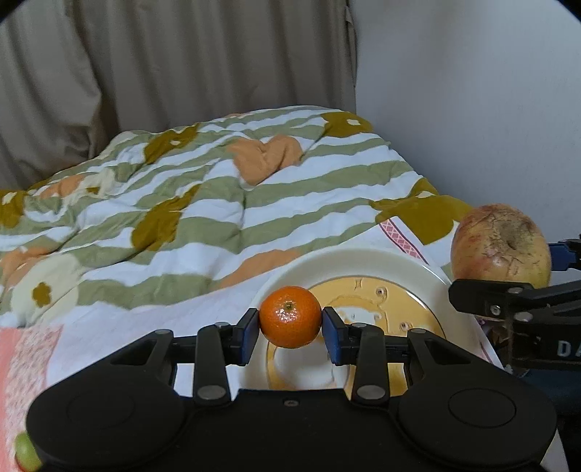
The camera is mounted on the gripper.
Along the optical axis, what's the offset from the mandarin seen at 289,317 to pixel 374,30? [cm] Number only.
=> 60.5
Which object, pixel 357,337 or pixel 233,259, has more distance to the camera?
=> pixel 233,259
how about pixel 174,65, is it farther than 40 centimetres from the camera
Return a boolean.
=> True
